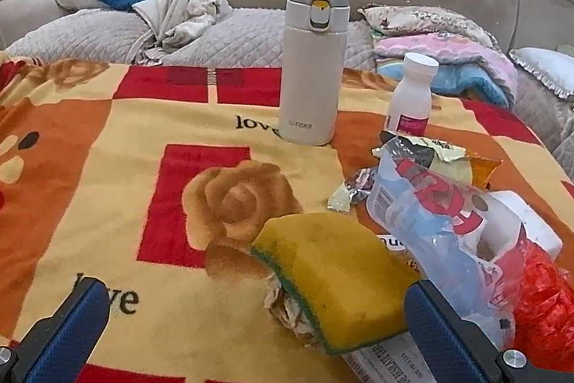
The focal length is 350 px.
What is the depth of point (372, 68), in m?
0.966
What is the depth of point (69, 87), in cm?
47.2
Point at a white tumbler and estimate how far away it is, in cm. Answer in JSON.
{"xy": [317, 5], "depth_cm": 28.0}
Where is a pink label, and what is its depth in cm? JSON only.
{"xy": [412, 126], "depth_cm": 36.3}
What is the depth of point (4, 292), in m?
0.211
